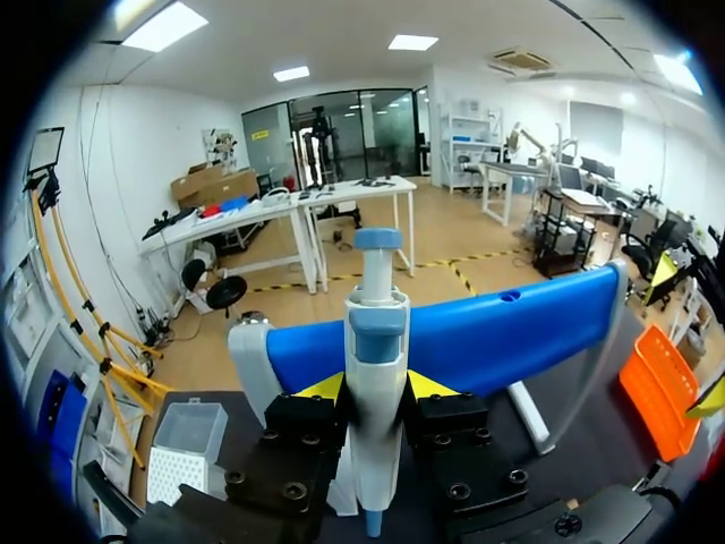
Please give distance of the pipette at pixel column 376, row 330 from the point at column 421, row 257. Roughly 2.16m
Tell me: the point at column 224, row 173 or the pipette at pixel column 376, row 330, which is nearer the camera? The pipette at pixel column 376, row 330
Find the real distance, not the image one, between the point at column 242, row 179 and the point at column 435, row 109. Roughly 3.56m
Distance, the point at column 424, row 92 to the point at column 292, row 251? Roughly 4.63m
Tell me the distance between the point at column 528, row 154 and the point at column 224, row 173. Roughly 5.78m
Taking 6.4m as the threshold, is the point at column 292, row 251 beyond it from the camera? No
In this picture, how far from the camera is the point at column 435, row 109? Roughly 3.53m
